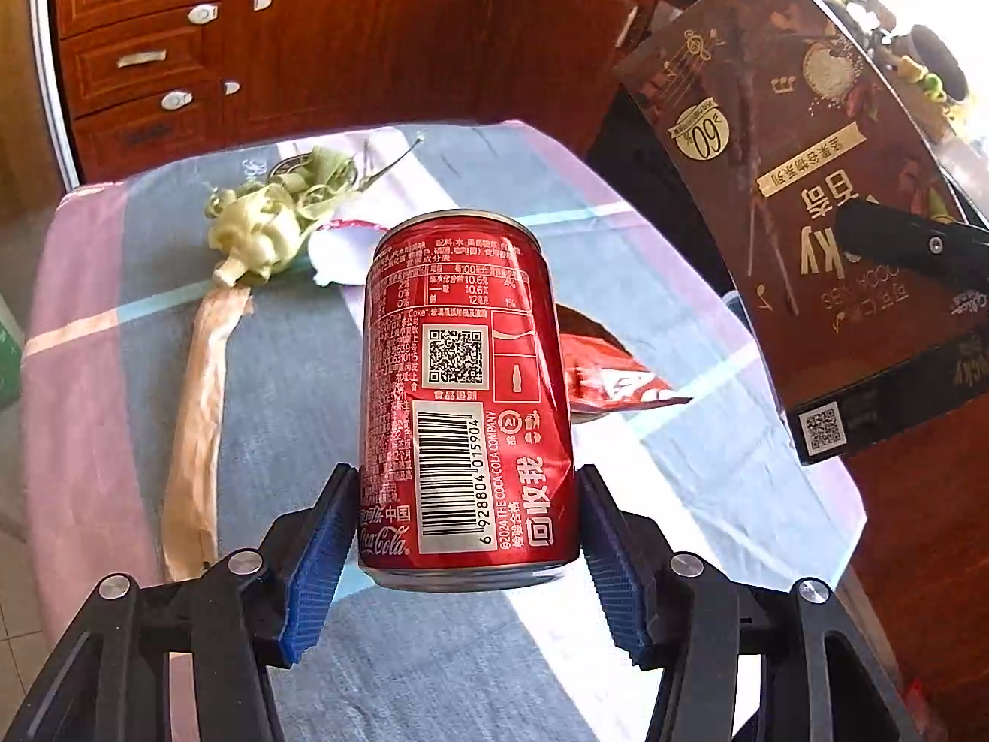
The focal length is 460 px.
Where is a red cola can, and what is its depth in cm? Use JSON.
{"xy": [467, 392], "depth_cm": 10.4}
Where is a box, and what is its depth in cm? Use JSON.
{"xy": [822, 204], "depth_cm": 12.0}
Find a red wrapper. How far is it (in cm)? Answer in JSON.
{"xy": [608, 373], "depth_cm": 21.7}
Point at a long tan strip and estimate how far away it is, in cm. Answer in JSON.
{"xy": [199, 429], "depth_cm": 21.1}
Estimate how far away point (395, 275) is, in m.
0.120
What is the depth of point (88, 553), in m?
0.164
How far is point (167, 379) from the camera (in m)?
0.235
